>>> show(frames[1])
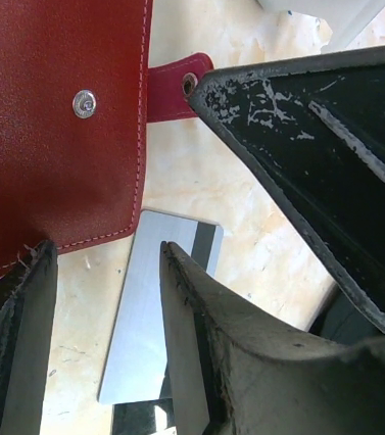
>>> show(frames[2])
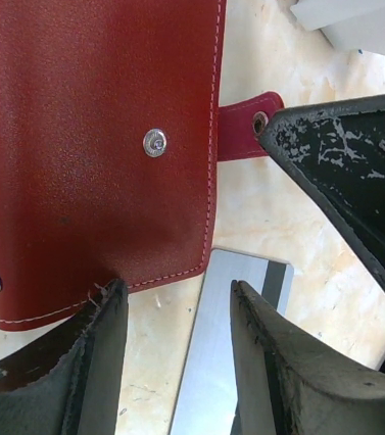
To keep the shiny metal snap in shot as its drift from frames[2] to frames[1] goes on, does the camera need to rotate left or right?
left
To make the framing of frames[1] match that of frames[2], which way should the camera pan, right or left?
left
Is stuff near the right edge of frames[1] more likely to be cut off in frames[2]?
yes
